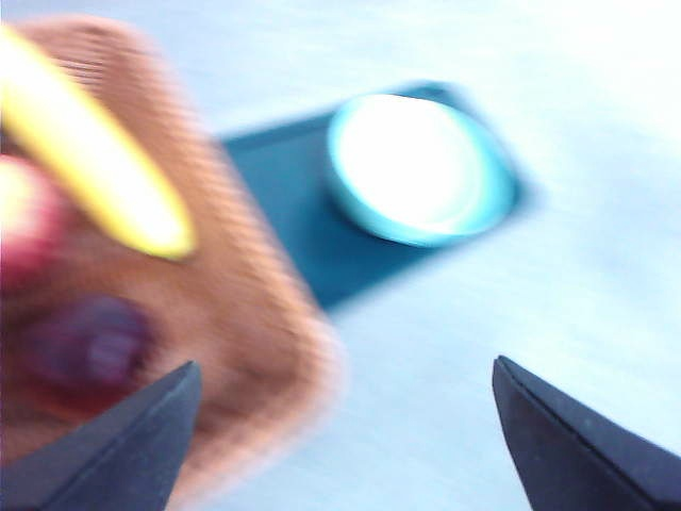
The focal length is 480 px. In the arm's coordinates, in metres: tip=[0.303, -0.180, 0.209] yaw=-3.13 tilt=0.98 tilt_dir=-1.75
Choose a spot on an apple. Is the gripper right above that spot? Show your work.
Apple: at (32, 202)
Spot straight below the gripper: (261, 490)
Gap right in the image ≈ -0.132 m
Gap up in the image ≈ 0.110 m
Image right, in the arm's axes = (cos(yaw), sin(yaw)) = (cos(-3.13), sin(-3.13)) = (-1.000, -0.012)
Image up, in the arm's axes = (-sin(yaw), cos(yaw)) = (0.012, -1.000)
Move = gap right × image right + gap up × image up = -0.132 × (-1.000, -0.012) + 0.110 × (0.012, -1.000) = (0.133, -0.108) m
Goal = tip + move = (0.303, -0.180) + (0.133, -0.108) = (0.436, -0.288) m
Distance to move = √(0.133² + (-0.108)²) = 0.171 m
Lined up (within 0.02 m)? 0.171 ≥ 0.02, so no
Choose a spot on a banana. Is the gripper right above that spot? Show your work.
Banana: at (60, 125)
Spot straight below the gripper: (261, 490)
Gap right in the image ≈ -0.137 m
Gap up in the image ≈ 0.166 m
Image right, in the arm's axes = (cos(yaw), sin(yaw)) = (cos(-3.13), sin(-3.13)) = (-1.000, -0.012)
Image up, in the arm's axes = (-sin(yaw), cos(yaw)) = (0.012, -1.000)
Move = gap right × image right + gap up × image up = -0.137 × (-1.000, -0.012) + 0.166 × (0.012, -1.000) = (0.139, -0.164) m
Goal = tip + move = (0.303, -0.180) + (0.139, -0.164) = (0.442, -0.344) m
Distance to move = √(0.139² + (-0.164)²) = 0.215 m
Lined up (within 0.02 m)? 0.215 ≥ 0.02, so no
